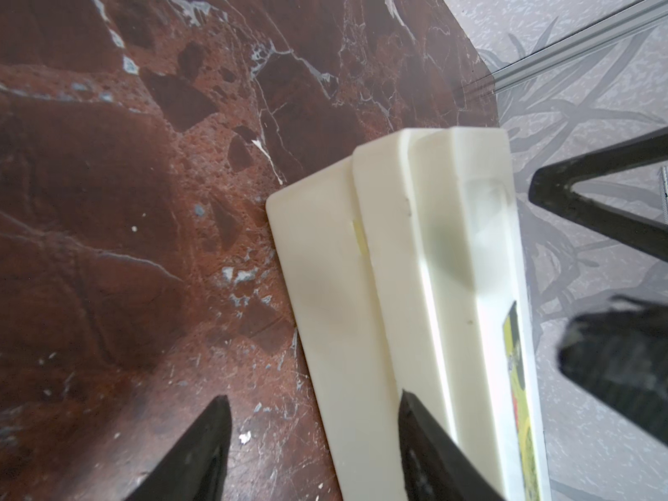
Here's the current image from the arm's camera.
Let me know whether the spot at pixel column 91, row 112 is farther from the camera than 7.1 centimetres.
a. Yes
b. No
a
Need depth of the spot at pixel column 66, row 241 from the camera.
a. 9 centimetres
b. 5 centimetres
a
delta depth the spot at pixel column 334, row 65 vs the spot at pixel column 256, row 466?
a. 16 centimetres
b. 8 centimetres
b
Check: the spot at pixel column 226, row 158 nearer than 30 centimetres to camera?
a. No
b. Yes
b
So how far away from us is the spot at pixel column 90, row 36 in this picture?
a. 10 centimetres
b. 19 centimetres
a
